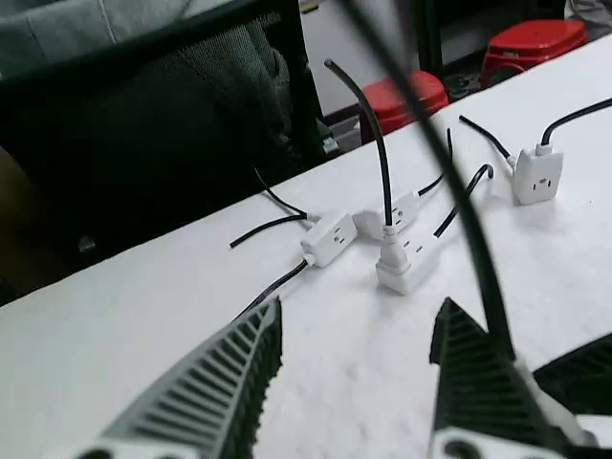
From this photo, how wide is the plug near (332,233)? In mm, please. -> 29 millimeters.
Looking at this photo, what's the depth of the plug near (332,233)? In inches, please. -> 12.6 inches.
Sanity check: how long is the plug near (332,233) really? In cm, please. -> 4.6 centimeters.
